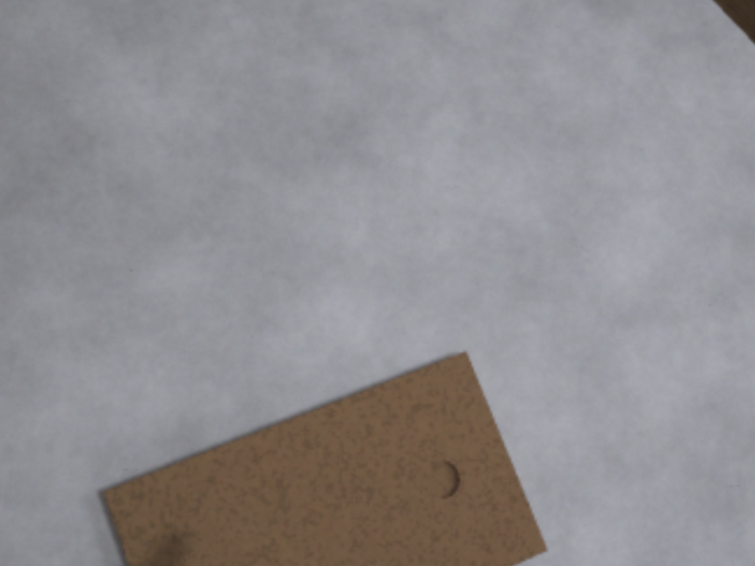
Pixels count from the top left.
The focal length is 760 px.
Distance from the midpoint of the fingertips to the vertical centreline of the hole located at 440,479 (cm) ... 6.1
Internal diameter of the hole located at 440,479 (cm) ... 1.7
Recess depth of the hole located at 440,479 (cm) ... 0.3
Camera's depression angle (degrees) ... 74
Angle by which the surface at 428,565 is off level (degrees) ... 0
